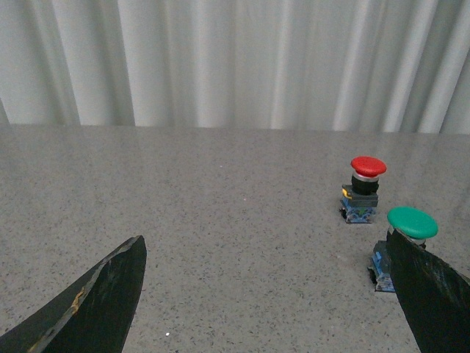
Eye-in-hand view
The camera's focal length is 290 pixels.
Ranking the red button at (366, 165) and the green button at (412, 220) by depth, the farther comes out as the red button.
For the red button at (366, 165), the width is 3.7 cm.
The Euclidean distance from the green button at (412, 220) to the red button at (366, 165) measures 9.7 cm.
